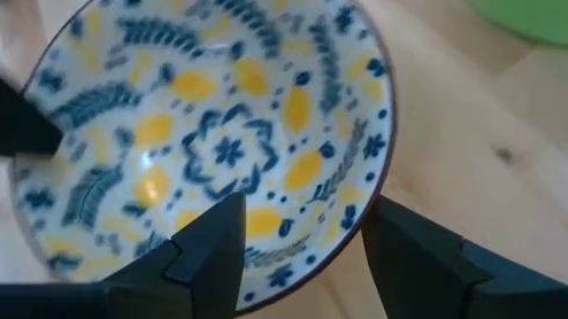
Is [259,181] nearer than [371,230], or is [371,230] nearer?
[371,230]

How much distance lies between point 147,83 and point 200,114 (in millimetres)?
26

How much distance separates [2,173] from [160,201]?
0.159m

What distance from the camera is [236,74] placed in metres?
0.155

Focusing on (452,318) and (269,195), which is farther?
(269,195)

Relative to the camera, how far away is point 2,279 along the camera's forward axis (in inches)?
7.97

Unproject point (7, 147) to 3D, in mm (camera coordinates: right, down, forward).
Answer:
(-89, -4, 116)

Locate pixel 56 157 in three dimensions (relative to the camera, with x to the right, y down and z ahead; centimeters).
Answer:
(-8.6, -0.1, 13.7)

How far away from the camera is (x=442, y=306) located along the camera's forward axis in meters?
0.068

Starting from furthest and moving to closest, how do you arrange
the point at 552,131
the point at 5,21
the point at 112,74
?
1. the point at 5,21
2. the point at 112,74
3. the point at 552,131

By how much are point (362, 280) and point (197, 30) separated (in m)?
0.116

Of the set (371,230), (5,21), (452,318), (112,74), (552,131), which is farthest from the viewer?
(5,21)

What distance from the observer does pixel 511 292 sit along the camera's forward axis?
5.5 centimetres

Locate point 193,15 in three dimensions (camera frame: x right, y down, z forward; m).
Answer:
(-0.036, -0.058, 0.147)

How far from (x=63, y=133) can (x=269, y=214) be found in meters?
0.084

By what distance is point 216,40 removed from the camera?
0.152 metres

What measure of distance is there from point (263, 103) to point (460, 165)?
0.253 ft

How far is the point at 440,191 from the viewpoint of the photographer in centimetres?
13.2

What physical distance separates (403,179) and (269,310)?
0.070 meters

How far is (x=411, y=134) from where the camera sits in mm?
143

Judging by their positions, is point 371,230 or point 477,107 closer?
point 371,230

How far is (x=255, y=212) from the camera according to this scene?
0.464 feet

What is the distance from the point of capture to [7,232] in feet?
0.704
